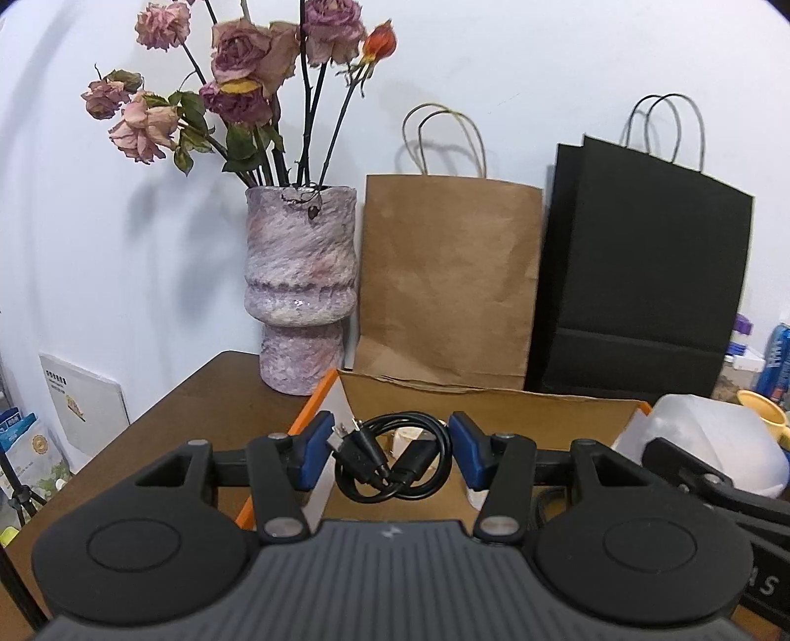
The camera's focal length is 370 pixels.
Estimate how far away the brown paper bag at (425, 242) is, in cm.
42.4
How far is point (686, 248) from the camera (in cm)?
29.6
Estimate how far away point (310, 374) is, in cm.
41.8
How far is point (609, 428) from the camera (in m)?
0.34
